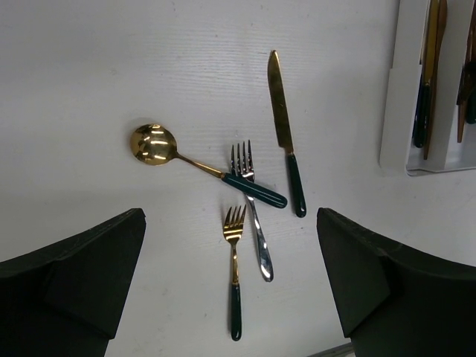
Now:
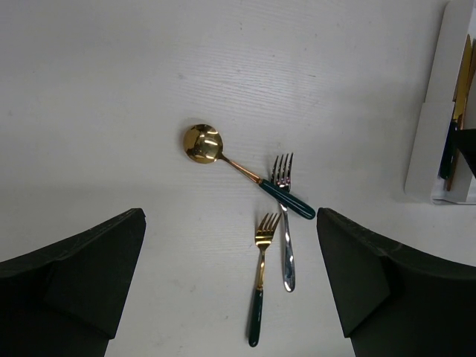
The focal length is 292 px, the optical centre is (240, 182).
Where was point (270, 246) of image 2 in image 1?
[241, 239]
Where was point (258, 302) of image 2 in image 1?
[236, 297]
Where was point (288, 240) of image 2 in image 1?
[259, 231]
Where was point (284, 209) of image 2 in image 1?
[250, 199]
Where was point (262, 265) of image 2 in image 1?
[234, 259]
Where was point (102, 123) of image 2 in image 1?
[33, 132]
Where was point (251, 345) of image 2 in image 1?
[234, 339]
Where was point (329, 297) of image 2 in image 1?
[311, 281]
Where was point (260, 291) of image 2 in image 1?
[236, 286]
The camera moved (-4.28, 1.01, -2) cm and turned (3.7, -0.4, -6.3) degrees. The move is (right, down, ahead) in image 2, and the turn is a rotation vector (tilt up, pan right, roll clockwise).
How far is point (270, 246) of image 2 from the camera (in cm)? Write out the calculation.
In image 1: (241, 239)
Lens distortion: small
With the camera's turn undone = (241, 239) rotated by (-3.7, 0.4, 6.3) degrees = (236, 259)
Disparity in x = 236 - 270 = -34 px
Pixels from centre = 236 - 240 = -4 px
Depth = (focal length · move right - pixels from centre · move ahead) / disparity = (292 · (-4.28) - (-4) · (-2)) / (-34) = (-1249.76 - 8) / (-34) = -1257.76 / (-34) = 37.0 cm
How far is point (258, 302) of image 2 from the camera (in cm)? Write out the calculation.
In image 1: (236, 297)
Lens distortion: small
With the camera's turn undone = (236, 297) rotated by (-3.7, 0.4, 6.3) degrees = (224, 318)
Disparity in x = 224 - 258 = -34 px
Pixels from centre = 224 - 240 = -16 px
Depth = (focal length · move right - pixels from centre · move ahead) / disparity = (292 · (-4.28) - (-16) · (-2)) / (-34) = (-1249.76 - 32) / (-34) = -1281.76 / (-34) = 37.7 cm
